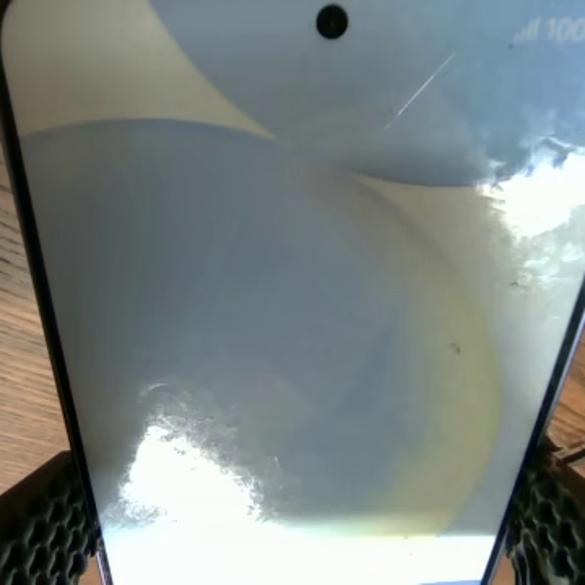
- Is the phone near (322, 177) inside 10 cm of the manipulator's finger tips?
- Yep
